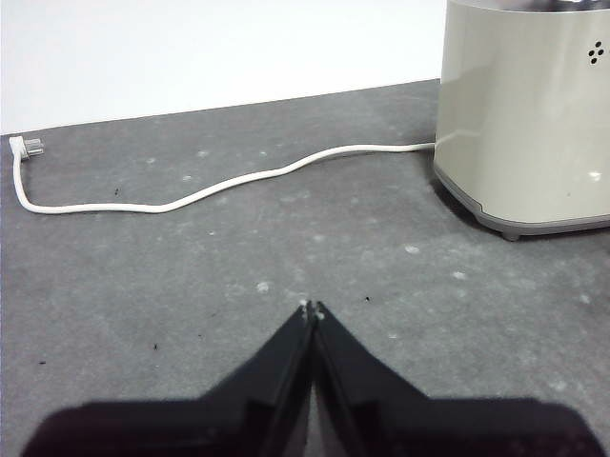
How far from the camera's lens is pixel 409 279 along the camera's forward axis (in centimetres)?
32.2

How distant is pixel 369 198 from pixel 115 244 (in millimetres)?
242

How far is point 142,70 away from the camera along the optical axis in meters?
0.684

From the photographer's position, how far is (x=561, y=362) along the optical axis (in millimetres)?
252

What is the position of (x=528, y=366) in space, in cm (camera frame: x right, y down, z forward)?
(12.5, 7.9, 25.1)

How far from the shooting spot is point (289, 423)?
0.294ft

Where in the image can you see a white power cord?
(210,187)

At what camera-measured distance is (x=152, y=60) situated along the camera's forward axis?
68.0cm

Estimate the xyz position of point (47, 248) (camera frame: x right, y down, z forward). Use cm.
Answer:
(-24.1, 1.8, 39.6)

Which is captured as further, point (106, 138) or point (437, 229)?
point (106, 138)

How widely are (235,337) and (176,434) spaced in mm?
242

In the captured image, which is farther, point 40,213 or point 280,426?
point 40,213

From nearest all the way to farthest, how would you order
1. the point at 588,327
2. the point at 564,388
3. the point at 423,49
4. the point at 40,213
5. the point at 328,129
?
1. the point at 564,388
2. the point at 588,327
3. the point at 40,213
4. the point at 328,129
5. the point at 423,49

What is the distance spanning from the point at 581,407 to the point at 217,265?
0.262m

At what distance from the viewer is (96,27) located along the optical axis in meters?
0.640

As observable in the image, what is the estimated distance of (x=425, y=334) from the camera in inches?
10.87

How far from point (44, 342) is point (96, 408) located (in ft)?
0.955

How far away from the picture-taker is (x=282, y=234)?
1.266ft
